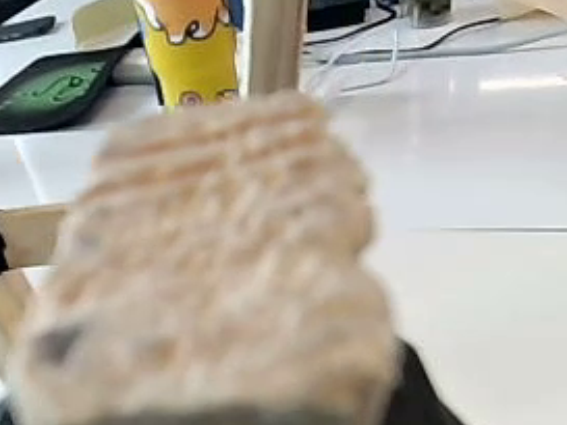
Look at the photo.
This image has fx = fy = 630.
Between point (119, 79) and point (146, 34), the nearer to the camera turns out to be point (146, 34).
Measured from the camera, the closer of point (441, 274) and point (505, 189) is point (441, 274).
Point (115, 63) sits 32 inches from the camera.
